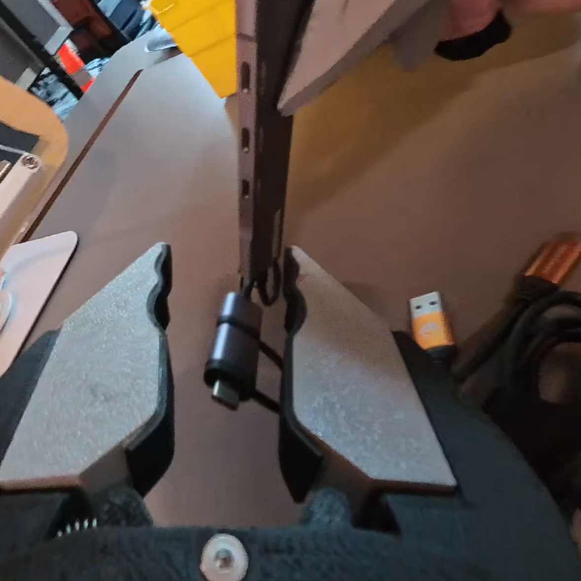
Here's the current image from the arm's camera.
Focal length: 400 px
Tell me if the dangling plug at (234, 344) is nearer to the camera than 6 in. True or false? True.
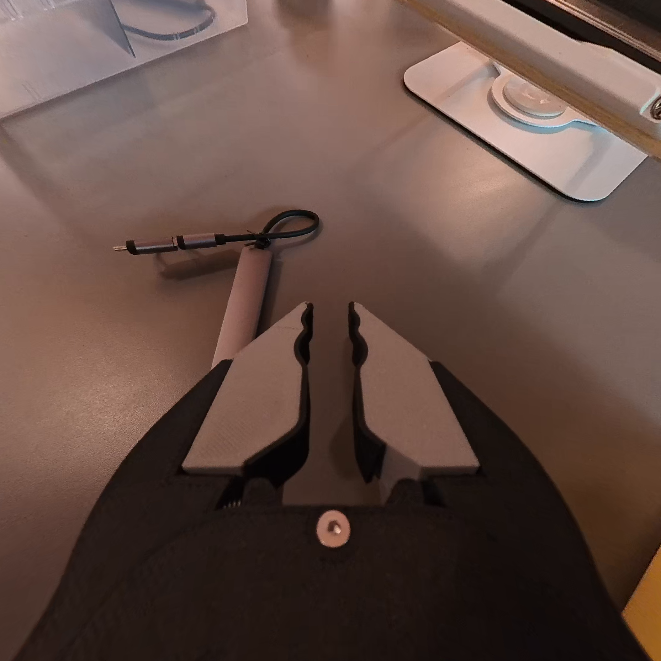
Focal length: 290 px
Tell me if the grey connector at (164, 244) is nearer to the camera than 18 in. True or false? True.
